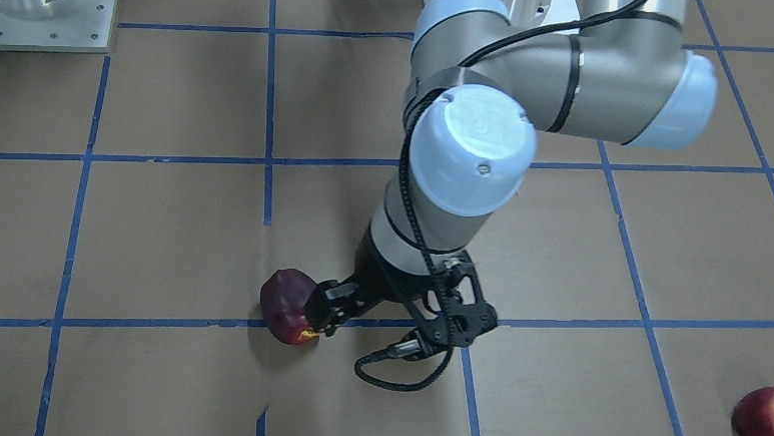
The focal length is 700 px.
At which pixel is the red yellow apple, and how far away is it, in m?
(768, 418), 0.766 m
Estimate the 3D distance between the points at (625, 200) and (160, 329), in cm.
64.5
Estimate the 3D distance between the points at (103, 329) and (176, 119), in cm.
32.2
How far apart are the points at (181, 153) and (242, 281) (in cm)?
21.5
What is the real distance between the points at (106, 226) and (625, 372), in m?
0.67
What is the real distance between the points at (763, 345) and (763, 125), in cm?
36.1
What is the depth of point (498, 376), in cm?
83.2
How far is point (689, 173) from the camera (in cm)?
99.1
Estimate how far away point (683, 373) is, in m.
0.84
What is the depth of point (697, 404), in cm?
83.0
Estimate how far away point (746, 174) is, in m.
0.99
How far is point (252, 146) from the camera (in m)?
0.98
